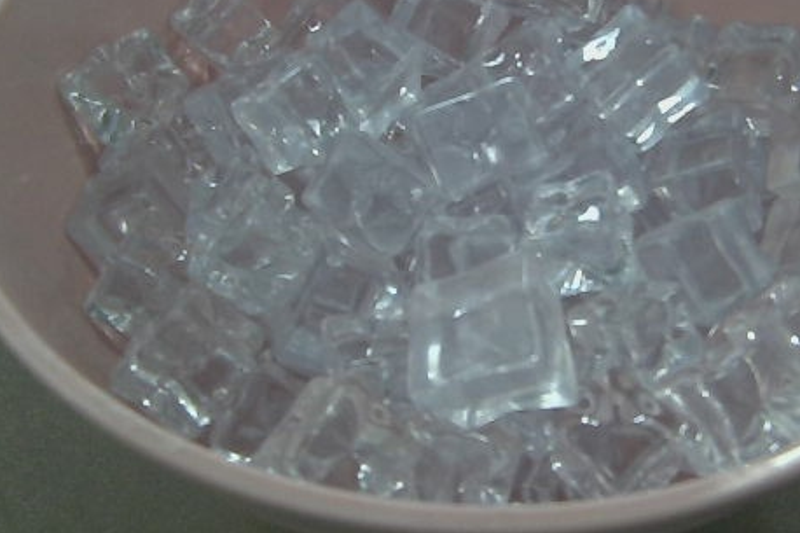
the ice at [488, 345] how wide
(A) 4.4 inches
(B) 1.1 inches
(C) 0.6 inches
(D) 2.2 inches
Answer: (B) 1.1 inches
